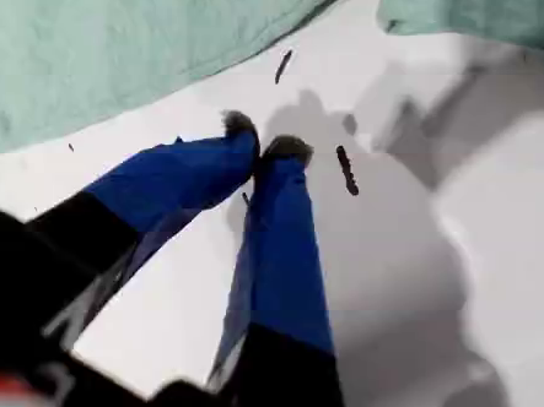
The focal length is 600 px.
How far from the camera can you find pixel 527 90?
16.8cm

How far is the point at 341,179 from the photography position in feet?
0.650

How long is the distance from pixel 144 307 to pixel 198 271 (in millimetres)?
32

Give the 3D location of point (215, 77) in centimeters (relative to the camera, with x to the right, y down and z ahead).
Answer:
(-2.0, -4.6, 21.6)

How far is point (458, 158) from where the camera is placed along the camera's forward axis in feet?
0.588

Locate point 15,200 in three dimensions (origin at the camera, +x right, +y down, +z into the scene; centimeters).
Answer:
(-11.7, -0.1, 27.4)

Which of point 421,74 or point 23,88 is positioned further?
point 23,88

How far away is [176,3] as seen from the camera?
21.6 centimetres

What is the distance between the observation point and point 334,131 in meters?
0.197

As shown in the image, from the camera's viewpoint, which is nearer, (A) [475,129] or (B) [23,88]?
(A) [475,129]

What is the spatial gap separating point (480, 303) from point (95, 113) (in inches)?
6.39

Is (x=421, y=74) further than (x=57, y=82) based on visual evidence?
No

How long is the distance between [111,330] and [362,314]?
0.113 meters

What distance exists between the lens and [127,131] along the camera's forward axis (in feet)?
0.783

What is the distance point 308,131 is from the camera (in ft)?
0.660

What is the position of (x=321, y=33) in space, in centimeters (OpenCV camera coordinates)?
(1.6, -5.5, 19.5)

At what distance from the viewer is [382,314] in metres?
0.198

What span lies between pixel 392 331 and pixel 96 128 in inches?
5.58

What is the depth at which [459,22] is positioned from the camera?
0.172 meters

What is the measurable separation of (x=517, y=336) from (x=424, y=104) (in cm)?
7.3

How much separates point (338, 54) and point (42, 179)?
147mm
